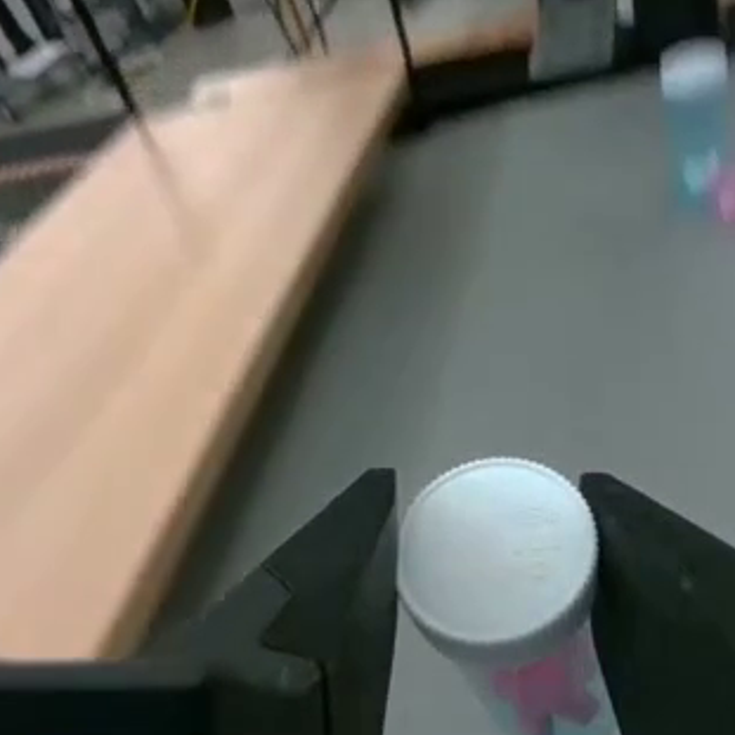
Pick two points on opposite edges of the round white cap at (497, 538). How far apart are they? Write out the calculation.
Real size: about 2.6 cm
Edges: (497, 459), (497, 662)
Size in pixels = 662 - 459 = 203 px
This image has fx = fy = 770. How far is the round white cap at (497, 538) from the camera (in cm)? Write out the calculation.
Distance = focal length * real size / size in pixels = 770 * 2.6 / 203 = 9.9 cm
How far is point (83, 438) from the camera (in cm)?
26.8
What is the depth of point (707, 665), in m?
0.068
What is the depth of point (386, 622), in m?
0.090
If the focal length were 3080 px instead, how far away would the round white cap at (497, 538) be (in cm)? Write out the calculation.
Distance = focal length * real size / size in pixels = 3080 * 2.6 / 203 = 39.4 cm
